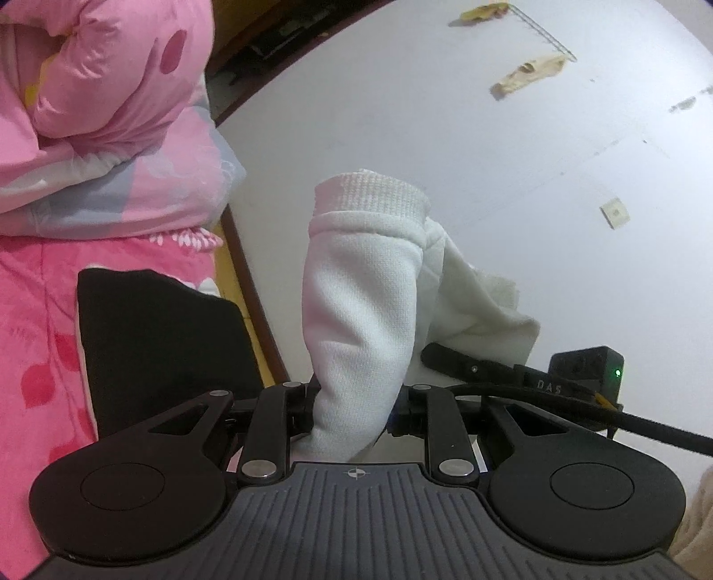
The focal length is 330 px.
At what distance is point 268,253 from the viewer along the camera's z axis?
1.34m

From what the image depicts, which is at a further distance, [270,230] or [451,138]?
[270,230]

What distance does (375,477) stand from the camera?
6.2 centimetres

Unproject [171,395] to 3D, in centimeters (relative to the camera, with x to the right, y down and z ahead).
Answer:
(-18.1, 9.4, 28.0)

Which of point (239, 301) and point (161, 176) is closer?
point (161, 176)

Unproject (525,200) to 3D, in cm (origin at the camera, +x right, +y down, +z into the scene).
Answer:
(52.2, -30.8, 93.1)

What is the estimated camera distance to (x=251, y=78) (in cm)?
198.8

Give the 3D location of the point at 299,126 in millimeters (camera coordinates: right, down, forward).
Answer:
(-254, -739, 1295)

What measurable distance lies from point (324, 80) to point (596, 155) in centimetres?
113.3

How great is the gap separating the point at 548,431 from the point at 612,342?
3.417 feet

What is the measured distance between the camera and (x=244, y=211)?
55.00 inches

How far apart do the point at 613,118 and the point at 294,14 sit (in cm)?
233.4

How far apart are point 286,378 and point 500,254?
914 millimetres

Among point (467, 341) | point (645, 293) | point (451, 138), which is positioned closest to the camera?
point (467, 341)

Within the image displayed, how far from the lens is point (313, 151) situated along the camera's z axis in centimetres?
126.3

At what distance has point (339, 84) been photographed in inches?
48.17

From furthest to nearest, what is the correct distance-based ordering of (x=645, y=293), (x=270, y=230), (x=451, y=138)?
(x=270, y=230) → (x=451, y=138) → (x=645, y=293)

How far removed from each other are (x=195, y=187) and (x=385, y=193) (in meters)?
0.47

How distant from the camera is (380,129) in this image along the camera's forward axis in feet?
3.76

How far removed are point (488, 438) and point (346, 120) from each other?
135.0 cm

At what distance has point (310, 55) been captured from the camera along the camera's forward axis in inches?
50.79

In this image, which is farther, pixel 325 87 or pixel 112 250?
pixel 325 87

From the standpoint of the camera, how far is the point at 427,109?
3.508ft
